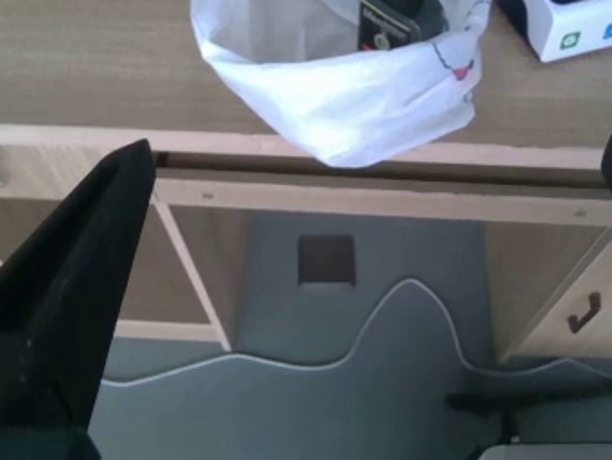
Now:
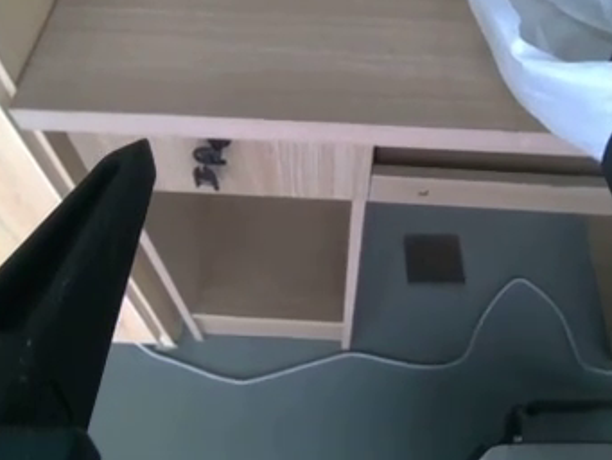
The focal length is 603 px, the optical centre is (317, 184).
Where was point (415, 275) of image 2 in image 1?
[306, 276]
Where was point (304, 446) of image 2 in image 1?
[178, 448]
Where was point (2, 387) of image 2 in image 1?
on the gripper
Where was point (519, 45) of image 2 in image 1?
[208, 48]
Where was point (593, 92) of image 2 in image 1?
[276, 94]
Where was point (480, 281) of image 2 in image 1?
[371, 282]
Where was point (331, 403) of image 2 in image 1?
[209, 405]
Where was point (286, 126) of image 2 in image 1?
[26, 131]
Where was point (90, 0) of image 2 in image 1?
out of view
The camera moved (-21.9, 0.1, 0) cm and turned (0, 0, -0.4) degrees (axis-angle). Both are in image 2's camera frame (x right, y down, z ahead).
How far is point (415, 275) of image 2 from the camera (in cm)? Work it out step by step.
Match in image 1: (306, 276)
Lens distortion: small
Without the rotation = (306, 276) rotated by (0, 0, 0.4) degrees = (305, 276)
Disparity in x = 305 − 415 = -110 px
Pixels from centre = 305 − 317 = -12 px
Depth = (focal length × move right − pixels from centre × move ahead) / disparity = (603 × (-21.9) − (-12) × 0) / (-110) = (-13205.7 − 0) / (-110) = -13205.7 / (-110) = 120.1 cm
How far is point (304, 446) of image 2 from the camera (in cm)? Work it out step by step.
Match in image 1: (178, 448)
Lens distortion: small
Without the rotation = (178, 448) rotated by (0, 0, 0.4) degrees = (176, 447)
Disparity in x = 176 − 304 = -128 px
Pixels from centre = 176 − 317 = -141 px
Depth = (focal length × move right − pixels from centre × move ahead) / disparity = (603 × (-21.9) − (-141) × 0) / (-128) = (-13205.7 − 0) / (-128) = -13205.7 / (-128) = 103.2 cm
